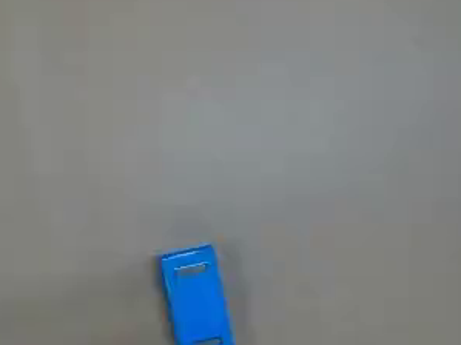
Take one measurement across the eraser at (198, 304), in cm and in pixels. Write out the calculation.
Actual size ≈ 5.8 cm
Edge pixels: (166, 311), (227, 299)
Size in pixels = √((227 − 166)² + (311 − 299)²) = 62 px
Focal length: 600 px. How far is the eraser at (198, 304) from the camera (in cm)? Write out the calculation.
Depth = focal length × actual size ÷ size in pixels = 600 × 5.8 ÷ 62 = 56.1 cm
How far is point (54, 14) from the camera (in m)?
0.572
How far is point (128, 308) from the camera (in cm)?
58.8
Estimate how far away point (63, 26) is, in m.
0.573
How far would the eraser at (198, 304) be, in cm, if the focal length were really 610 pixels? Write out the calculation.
Depth = focal length × actual size ÷ size in pixels = 610 × 5.8 ÷ 62 = 57.1 cm
